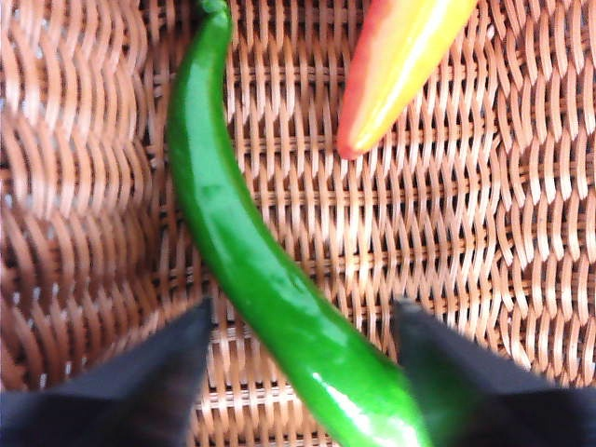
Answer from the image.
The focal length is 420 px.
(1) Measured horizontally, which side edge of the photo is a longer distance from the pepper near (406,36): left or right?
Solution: left
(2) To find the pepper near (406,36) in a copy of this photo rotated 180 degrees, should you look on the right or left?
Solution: left
